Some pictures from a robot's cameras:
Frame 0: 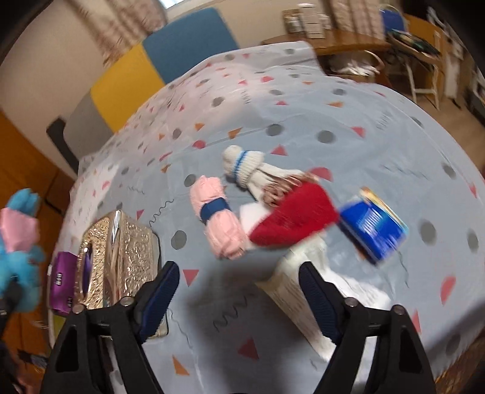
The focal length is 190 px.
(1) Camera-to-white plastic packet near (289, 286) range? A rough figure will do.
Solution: 6 inches
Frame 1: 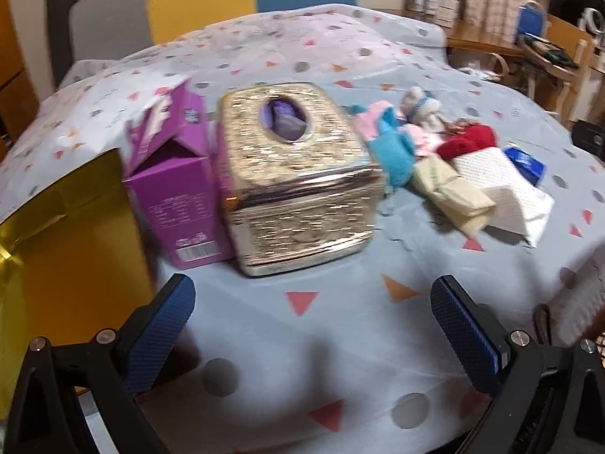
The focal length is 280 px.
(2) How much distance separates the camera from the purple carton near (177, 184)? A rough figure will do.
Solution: 7 inches
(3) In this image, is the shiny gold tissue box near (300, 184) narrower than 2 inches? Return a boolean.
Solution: false
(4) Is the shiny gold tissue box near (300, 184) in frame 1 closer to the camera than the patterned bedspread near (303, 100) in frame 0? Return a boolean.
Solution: true
